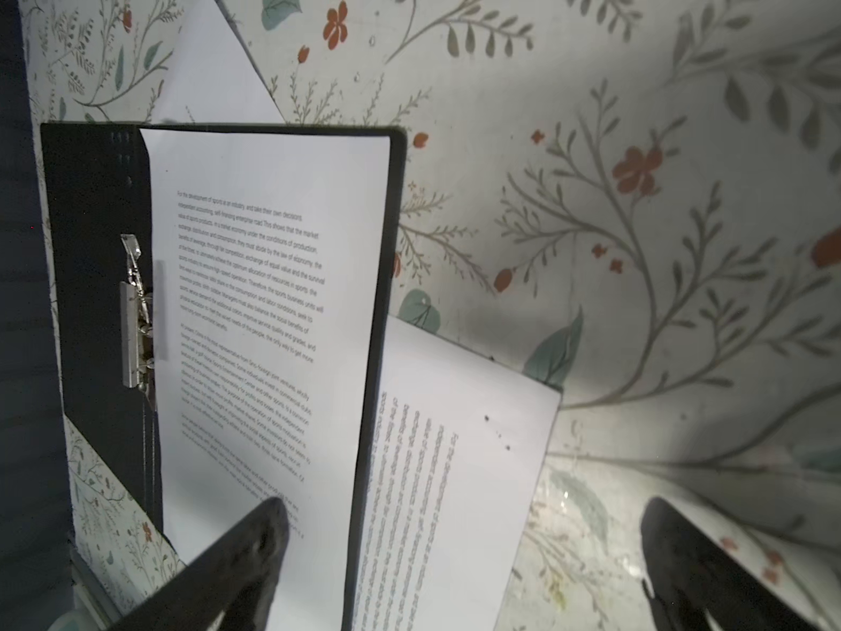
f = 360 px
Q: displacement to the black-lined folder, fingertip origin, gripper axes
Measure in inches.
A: Move 4.3 inches to the left, 1.8 inches up and 5.4 inches forward.
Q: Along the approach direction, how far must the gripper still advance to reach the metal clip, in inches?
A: Approximately 6.5 inches.
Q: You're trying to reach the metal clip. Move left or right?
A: Confirmed: left.
